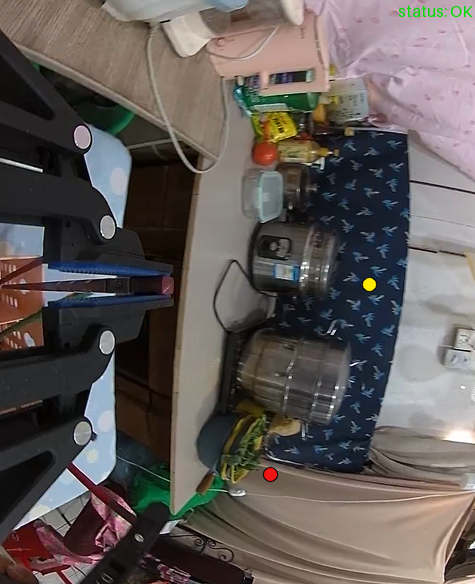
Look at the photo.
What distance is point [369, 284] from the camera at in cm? 103.0 cm
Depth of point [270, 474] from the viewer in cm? 107.3 cm
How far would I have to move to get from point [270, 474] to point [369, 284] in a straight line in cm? 88.3 cm
